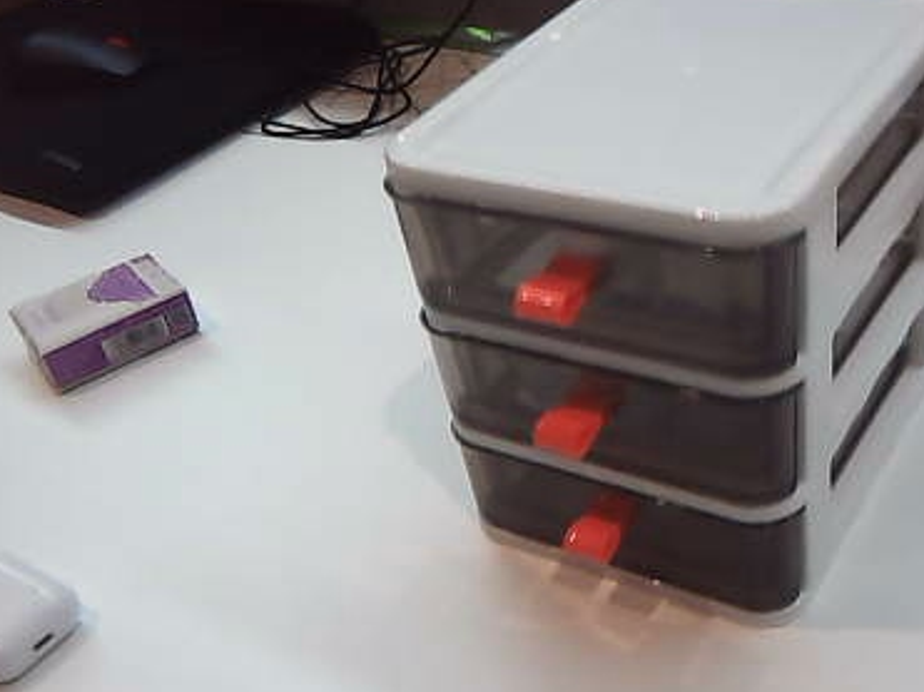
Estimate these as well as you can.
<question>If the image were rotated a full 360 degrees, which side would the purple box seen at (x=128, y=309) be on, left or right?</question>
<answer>Left</answer>
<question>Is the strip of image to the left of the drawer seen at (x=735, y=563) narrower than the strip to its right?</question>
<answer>No</answer>
